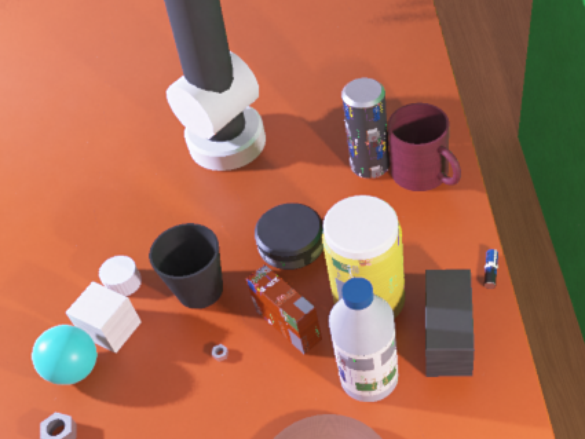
The depth offset of the surface at (399, 47) relative to the cap near (120, 275) is 24.5 cm.
Between the cap near (120, 275) and the can near (289, 236), the distance is 20.8 cm.
The distance between the lens and the box near (284, 308) is 90.0 cm.
The estimated depth of the can near (289, 236) from the camera is 100.8 cm.
The distance from the camera to the surface at (324, 119) is 118.3 cm.
The camera sees the surface at (79, 269) at a depth of 106.7 cm.
